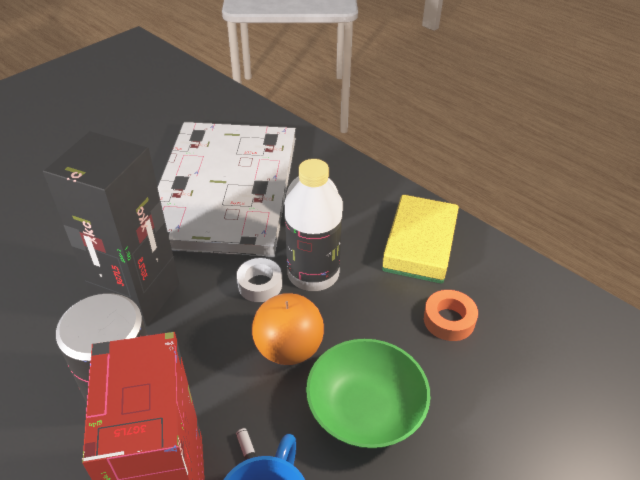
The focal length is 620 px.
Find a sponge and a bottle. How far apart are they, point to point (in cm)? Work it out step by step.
Sponge: at (420, 239), depth ≈ 74.7 cm
Bottle: at (313, 228), depth ≈ 65.5 cm
Difference across the image ≈ 12.7 cm
Depth difference = 74.7 - 65.5 = 9.2 cm
Total distance = √(difference across the image² + depth difference²) = √(12.7² + 9.2²) = 15.7 cm
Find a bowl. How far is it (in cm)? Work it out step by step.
Location: (368, 393)
Edges: (307, 393), (429, 393)
Apparent span = 429 - 307 = 122 px
Real span ≈ 11.7 cm
Distance = focal length × real span / apparent span = 620 × 11.7 / 122 = 59.5 cm
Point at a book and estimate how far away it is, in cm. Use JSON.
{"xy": [226, 188], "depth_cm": 82.5}
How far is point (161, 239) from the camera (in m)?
0.663
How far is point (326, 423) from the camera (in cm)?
58.6
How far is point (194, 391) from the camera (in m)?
0.631
